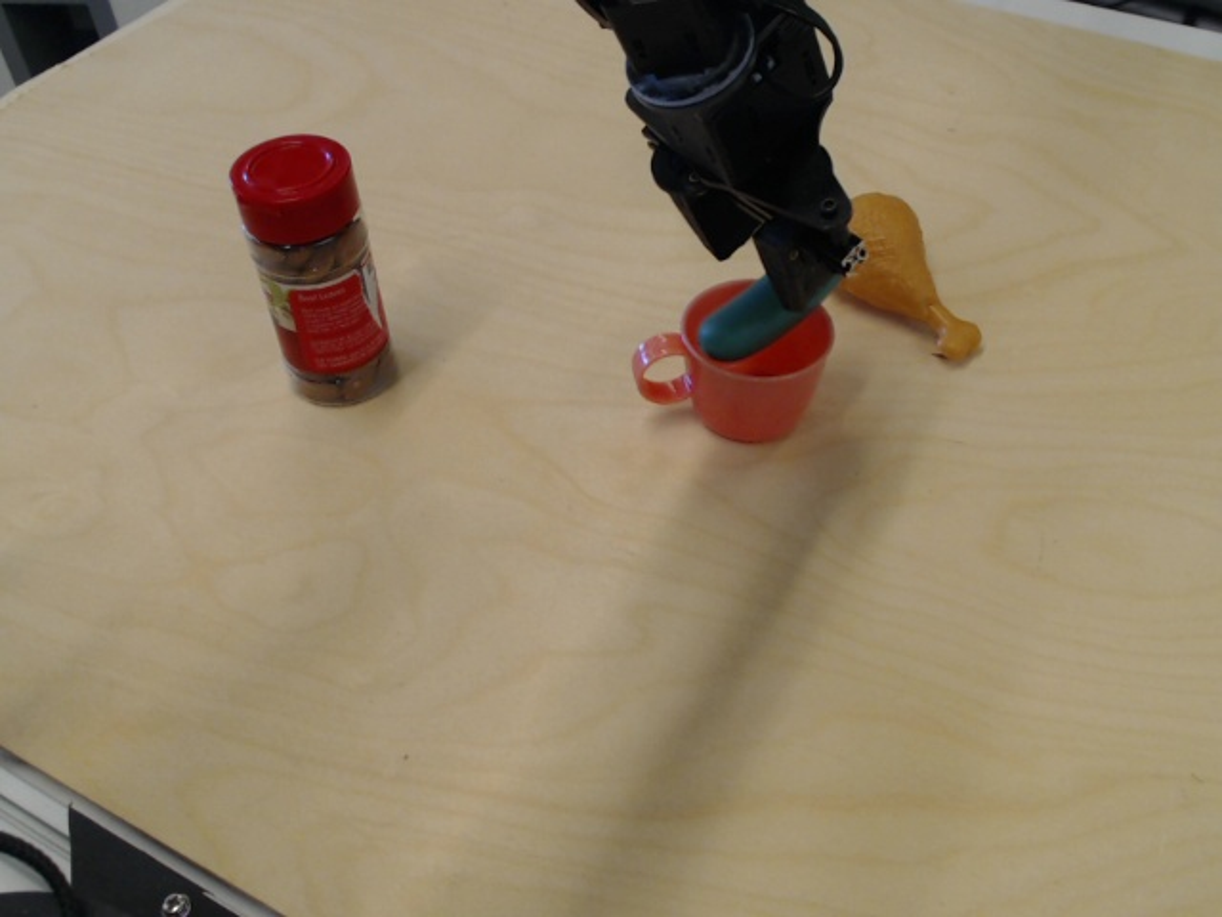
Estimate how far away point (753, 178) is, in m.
0.370
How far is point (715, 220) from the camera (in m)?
0.432
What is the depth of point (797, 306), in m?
0.409
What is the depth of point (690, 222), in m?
0.429
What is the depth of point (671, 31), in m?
0.319
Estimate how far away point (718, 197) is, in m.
0.425
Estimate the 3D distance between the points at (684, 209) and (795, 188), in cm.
6.4
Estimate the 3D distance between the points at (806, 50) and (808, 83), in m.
0.012
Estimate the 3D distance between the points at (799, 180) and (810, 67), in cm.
3.4
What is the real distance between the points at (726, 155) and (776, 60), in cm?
3.1
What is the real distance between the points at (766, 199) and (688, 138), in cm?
3.1
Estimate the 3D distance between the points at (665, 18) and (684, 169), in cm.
9.3
